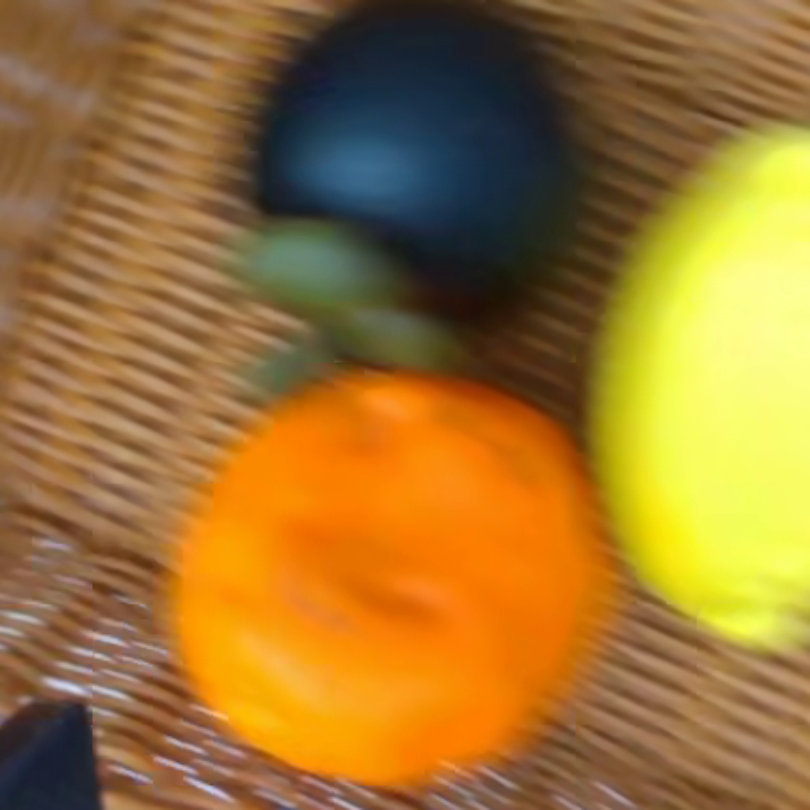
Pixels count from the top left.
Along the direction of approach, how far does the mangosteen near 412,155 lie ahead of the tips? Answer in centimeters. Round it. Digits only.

10

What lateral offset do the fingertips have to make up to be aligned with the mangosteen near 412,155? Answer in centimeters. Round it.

1 to the left

